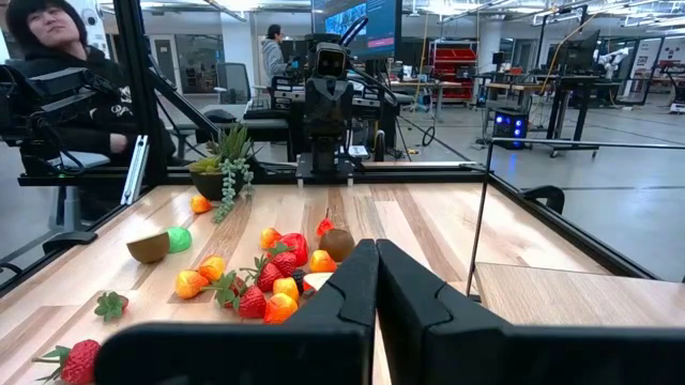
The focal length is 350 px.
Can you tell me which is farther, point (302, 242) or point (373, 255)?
point (302, 242)

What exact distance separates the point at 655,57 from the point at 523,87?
1789 millimetres

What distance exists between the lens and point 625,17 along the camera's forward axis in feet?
14.623

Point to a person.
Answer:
(54, 64)

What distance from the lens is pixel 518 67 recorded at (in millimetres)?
4712

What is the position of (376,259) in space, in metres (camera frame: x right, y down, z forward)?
(0.008, 0.017, 0.088)

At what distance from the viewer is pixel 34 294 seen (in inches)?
15.16

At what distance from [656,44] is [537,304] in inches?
241.38

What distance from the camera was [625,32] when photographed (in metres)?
4.510

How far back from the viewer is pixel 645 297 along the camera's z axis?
1.037ft

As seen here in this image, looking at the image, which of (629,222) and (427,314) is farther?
(629,222)

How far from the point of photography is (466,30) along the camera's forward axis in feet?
15.293

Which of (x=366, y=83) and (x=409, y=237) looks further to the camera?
(x=366, y=83)

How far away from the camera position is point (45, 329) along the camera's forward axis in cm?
33.4

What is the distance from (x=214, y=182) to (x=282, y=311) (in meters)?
0.373

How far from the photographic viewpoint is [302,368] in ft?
0.118

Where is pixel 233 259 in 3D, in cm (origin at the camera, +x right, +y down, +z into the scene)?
(-14.6, 8.7, 46.2)

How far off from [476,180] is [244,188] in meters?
0.504
